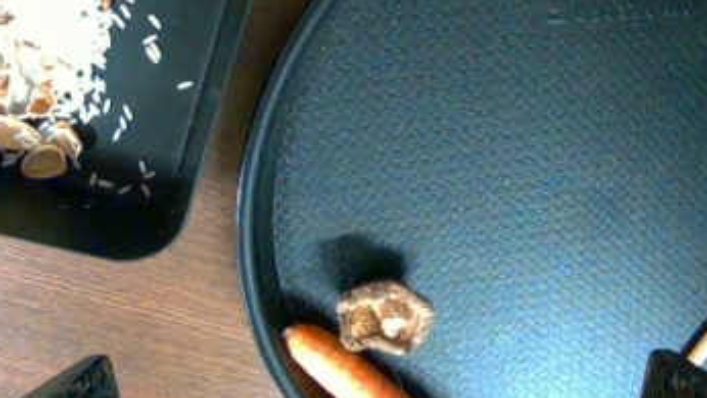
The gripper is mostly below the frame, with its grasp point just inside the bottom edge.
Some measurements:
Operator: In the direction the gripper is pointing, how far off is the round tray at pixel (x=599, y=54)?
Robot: Around 0.225m
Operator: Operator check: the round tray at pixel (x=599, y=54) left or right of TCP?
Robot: Right
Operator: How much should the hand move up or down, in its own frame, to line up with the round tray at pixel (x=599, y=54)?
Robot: Down by 0.021m
